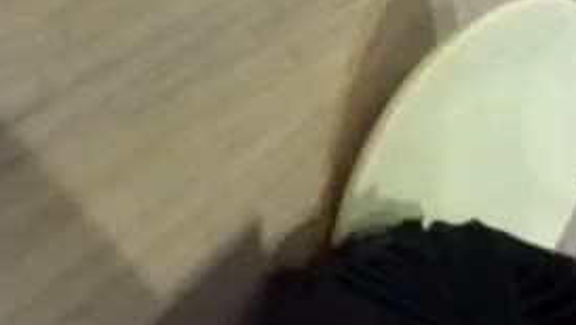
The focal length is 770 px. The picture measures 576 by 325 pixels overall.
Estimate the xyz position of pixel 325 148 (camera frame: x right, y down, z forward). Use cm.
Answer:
(0.8, -0.3, 17.6)

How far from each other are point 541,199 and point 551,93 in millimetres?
32

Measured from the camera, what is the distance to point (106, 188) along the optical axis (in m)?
0.11

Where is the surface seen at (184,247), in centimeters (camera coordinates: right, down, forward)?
(-1.8, 1.5, 12.9)

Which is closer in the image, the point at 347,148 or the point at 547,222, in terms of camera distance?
the point at 347,148

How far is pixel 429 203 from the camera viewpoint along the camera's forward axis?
204 mm

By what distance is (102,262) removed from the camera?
0.360 ft

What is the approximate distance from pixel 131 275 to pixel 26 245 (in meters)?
0.02

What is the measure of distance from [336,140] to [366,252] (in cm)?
2.8

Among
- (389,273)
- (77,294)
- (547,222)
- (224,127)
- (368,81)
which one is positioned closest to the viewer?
(77,294)

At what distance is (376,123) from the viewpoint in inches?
7.70

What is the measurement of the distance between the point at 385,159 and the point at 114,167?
0.10 metres

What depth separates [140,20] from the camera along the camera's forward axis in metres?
0.11

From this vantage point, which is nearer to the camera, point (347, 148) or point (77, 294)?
point (77, 294)

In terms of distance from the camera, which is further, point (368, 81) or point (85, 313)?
point (368, 81)

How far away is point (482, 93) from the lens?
0.666 feet

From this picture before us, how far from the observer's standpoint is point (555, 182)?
0.743 ft

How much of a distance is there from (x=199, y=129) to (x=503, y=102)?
0.11 metres

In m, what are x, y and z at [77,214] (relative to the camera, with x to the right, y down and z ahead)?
(-0.029, 0.007, 0.102)

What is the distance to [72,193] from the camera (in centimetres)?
10.1

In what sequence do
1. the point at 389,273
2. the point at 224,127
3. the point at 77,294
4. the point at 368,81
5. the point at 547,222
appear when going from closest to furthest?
the point at 77,294 → the point at 224,127 → the point at 389,273 → the point at 368,81 → the point at 547,222

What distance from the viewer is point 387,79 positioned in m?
0.19
